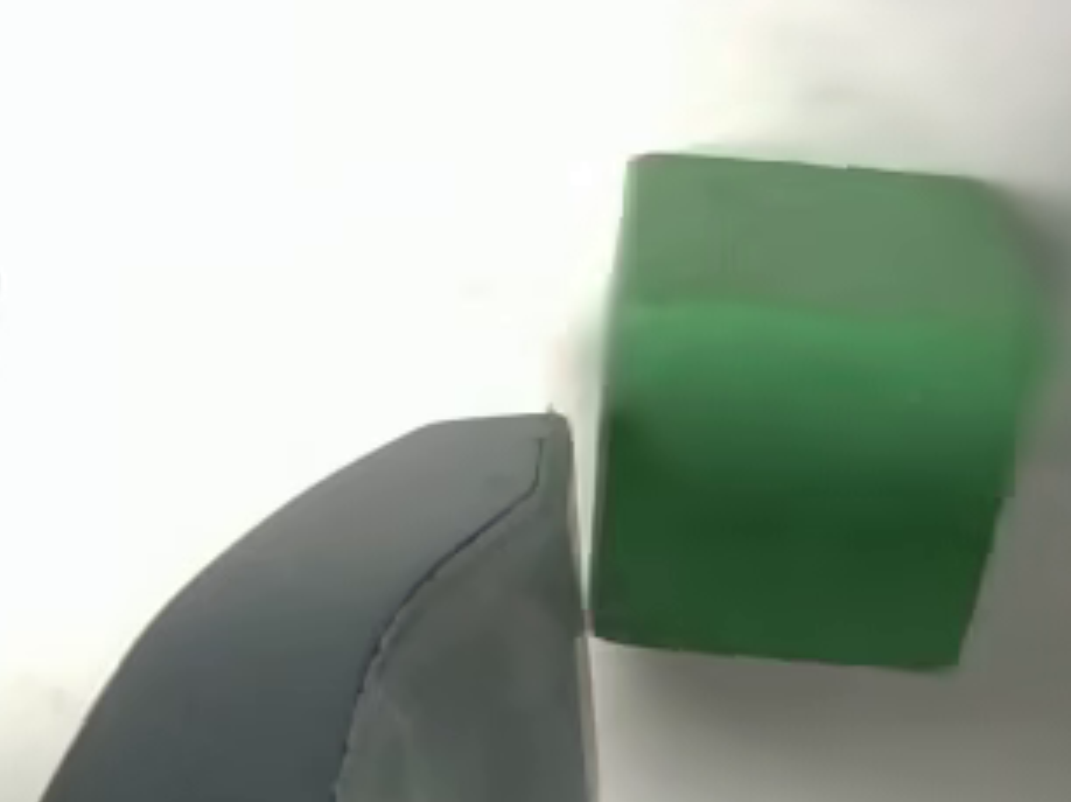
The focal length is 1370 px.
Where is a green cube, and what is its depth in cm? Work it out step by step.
Location: (817, 432)
Edge pixels: (603, 395), (1022, 433)
Apparent span = sqrt((1022 - 603)^2 + (433 - 395)^2) = 421 px
Actual span ≈ 3.8 cm
Depth = focal length * actual span / apparent span = 1370 * 3.8 / 421 = 12.4 cm
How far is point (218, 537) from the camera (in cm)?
19.3
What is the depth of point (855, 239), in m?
0.136
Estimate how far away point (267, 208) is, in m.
0.164
